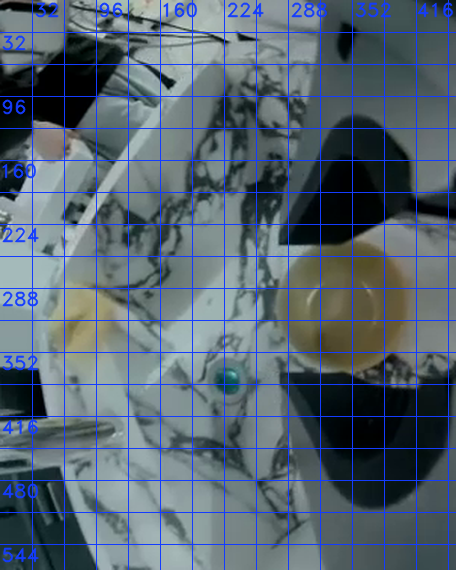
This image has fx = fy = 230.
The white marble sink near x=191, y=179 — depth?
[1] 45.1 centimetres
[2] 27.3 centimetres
2

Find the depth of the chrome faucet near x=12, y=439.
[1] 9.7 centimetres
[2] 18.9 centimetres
1

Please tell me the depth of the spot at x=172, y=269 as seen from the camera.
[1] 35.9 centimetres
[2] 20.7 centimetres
1

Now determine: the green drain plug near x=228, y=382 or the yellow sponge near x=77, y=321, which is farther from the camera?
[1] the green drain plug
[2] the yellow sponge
1

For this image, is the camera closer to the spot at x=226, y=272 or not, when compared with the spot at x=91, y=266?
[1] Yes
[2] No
2

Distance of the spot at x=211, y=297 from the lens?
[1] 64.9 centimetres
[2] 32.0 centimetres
2

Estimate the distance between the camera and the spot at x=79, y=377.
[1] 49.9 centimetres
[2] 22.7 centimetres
2

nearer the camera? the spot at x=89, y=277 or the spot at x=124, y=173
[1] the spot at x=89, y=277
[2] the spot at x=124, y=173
2

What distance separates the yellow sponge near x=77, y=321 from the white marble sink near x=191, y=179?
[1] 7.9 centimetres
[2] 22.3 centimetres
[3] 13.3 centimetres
2

